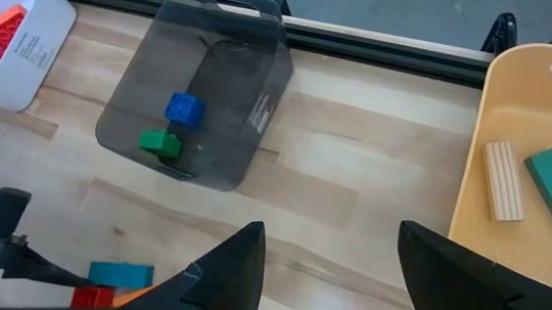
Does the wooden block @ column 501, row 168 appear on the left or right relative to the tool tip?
right
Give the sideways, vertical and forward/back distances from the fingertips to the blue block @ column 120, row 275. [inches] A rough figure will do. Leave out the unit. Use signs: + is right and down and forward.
-9, 6, 8
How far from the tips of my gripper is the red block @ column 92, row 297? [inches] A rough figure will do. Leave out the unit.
14
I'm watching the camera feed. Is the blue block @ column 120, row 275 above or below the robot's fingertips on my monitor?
below
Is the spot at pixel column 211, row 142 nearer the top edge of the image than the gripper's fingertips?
yes
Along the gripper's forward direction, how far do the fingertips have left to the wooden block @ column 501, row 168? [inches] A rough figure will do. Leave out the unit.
7
